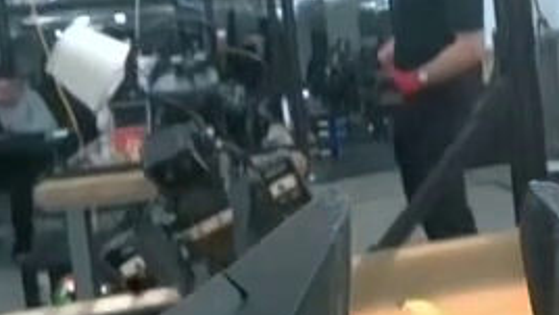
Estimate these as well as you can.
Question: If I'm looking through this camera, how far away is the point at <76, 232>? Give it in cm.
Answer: Roughly 207.8 centimeters.

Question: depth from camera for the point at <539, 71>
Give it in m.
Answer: It's 0.774 meters away.

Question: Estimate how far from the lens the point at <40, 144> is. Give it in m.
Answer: The depth is 3.995 meters.

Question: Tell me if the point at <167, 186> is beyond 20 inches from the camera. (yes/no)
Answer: yes

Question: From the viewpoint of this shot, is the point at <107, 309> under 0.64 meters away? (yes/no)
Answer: no

